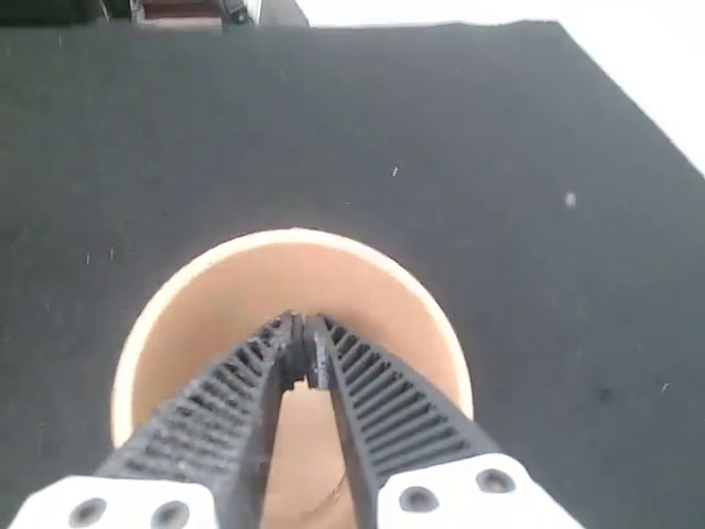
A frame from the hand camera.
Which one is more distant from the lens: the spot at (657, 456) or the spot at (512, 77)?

The spot at (512, 77)

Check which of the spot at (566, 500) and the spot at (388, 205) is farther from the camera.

The spot at (388, 205)

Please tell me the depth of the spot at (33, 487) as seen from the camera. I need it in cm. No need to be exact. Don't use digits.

Eighteen centimetres

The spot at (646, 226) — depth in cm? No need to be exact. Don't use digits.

Thirty-two centimetres

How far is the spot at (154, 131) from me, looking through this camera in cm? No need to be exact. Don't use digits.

Twenty-nine centimetres

